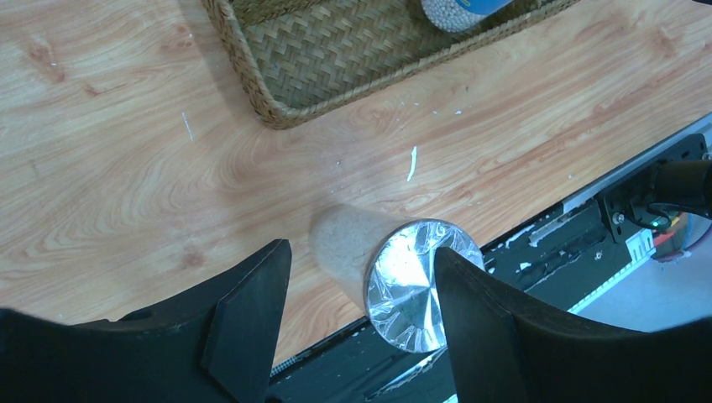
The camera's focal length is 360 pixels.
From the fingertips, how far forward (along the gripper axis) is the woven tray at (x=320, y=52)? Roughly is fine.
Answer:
21 centimetres
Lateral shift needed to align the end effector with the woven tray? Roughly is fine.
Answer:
4 centimetres left
